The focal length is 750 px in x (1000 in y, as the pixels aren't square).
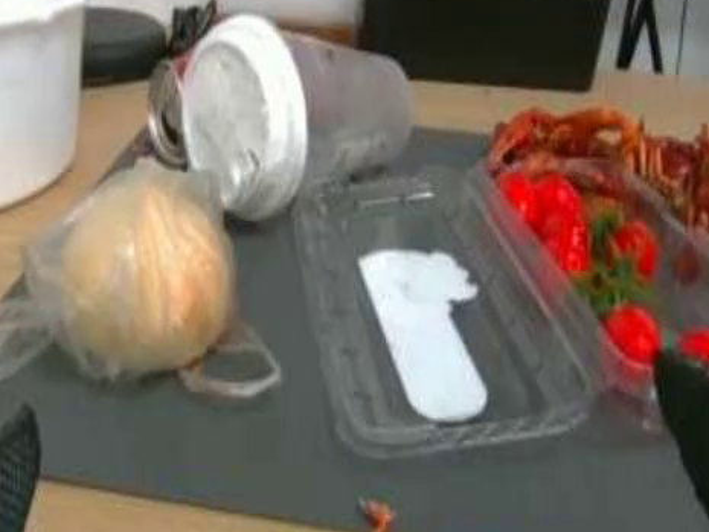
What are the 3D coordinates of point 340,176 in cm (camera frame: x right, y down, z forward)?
(-1.0, -4.2, 48.8)

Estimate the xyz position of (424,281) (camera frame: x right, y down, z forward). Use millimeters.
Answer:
(36, 7, 403)

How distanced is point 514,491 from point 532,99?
496 millimetres

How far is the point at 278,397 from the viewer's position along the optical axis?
1.052 feet

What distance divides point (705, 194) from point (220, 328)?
12.25 inches

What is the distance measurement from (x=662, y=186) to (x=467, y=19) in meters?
0.288

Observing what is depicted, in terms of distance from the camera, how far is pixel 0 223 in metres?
0.431

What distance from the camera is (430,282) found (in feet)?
1.322

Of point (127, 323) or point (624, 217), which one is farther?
point (624, 217)

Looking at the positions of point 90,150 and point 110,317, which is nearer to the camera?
point 110,317

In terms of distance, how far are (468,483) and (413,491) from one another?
0.023 m

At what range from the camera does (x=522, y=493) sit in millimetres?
296

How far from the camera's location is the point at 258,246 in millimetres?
430

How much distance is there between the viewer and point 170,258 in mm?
313

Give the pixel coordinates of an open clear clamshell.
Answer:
(449,314)

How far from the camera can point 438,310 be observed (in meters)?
0.382

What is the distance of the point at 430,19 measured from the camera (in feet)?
2.426

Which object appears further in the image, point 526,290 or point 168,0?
point 168,0
